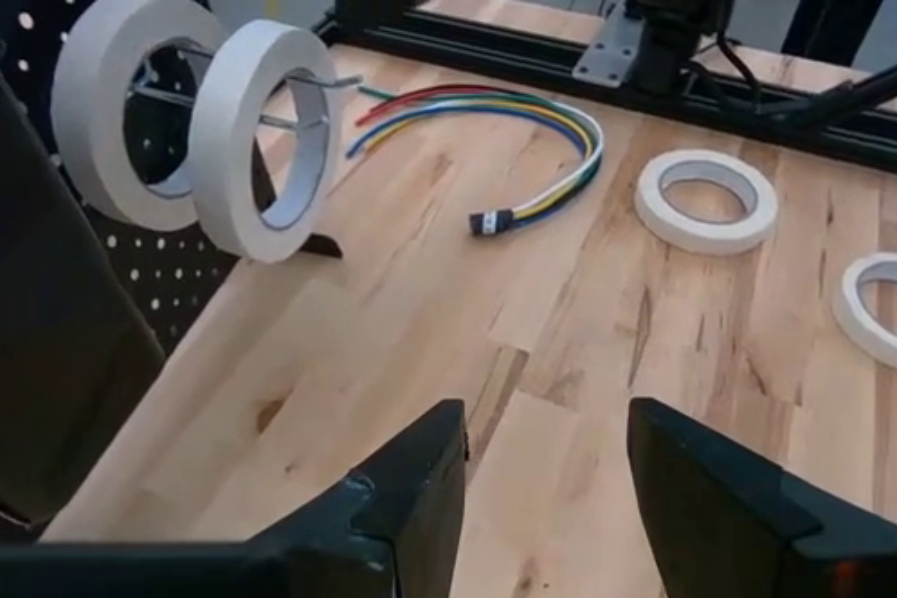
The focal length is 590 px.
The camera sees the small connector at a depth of 18.3 inches.
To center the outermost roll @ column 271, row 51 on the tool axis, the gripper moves 4.3 inches left and 3.3 inches up.
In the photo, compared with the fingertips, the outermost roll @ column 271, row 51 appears higher.
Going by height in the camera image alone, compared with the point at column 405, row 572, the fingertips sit higher.
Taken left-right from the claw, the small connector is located 0.7 inches left.
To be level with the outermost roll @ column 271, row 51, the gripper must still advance 7.1 inches.
